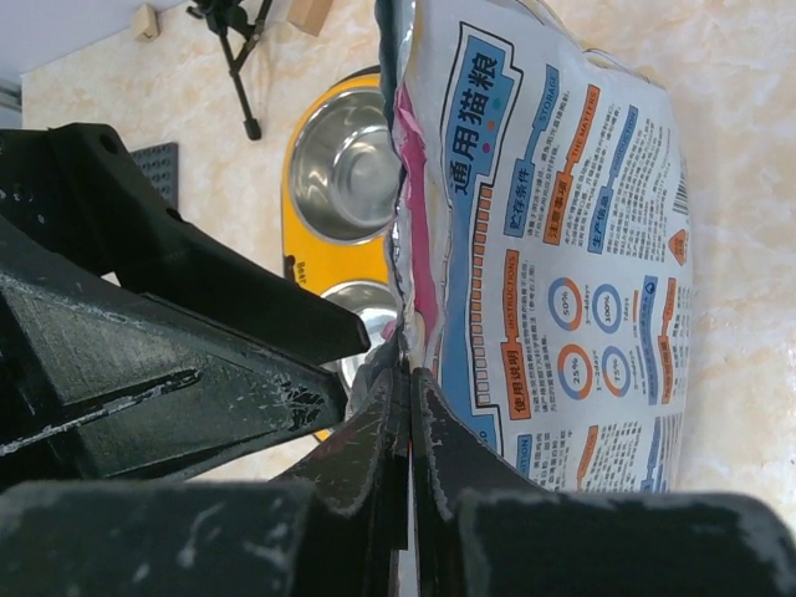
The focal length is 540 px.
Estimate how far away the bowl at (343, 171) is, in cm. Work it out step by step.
Physical span ≈ 13.2 cm
Edges: (324, 102), (361, 241)
Apparent span = √((361 − 324)² + (241 − 102)²) = 144 px
Distance from the camera = focal length × physical span ÷ apparent span = 540 × 13.2 ÷ 144 = 49.5 cm
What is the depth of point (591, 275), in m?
0.253
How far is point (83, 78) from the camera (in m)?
0.700
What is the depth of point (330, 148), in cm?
50.8
